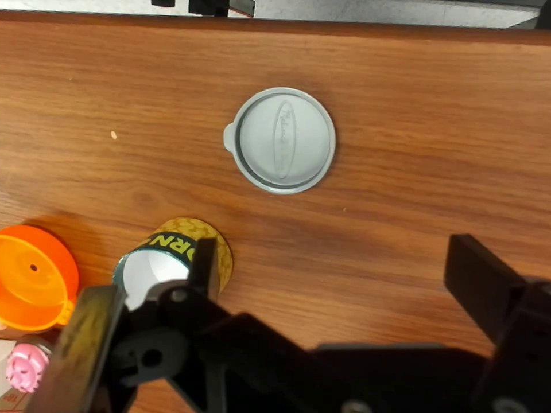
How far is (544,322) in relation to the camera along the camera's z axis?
0.10 m

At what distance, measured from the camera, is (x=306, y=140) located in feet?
0.85

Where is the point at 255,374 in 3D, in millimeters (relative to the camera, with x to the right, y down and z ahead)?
(-4, 33, 81)

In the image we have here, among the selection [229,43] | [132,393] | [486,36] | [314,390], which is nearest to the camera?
[314,390]

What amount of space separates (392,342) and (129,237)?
204mm

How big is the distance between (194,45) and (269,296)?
177 mm

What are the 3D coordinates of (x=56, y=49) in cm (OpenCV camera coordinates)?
(-15.0, -10.8, 28.2)

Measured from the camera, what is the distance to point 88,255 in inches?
13.01

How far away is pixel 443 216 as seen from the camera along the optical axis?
0.26m

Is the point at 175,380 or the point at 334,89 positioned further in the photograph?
the point at 334,89

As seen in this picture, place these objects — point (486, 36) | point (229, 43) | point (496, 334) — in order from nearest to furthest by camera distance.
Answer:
point (496, 334) → point (486, 36) → point (229, 43)

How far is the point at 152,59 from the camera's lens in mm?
268

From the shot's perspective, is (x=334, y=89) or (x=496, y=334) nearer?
(x=496, y=334)

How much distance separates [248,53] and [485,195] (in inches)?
6.36

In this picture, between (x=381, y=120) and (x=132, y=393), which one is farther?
(x=381, y=120)

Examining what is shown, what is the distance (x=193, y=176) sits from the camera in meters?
0.29

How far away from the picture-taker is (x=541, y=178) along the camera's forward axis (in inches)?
9.35

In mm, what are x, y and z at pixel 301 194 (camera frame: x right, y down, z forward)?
(16, -8, 273)

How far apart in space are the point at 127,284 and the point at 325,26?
0.643 ft

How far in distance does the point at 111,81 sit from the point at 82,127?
0.04 meters

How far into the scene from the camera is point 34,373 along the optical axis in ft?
1.09

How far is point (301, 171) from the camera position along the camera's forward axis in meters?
0.27

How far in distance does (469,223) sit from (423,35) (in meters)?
0.11
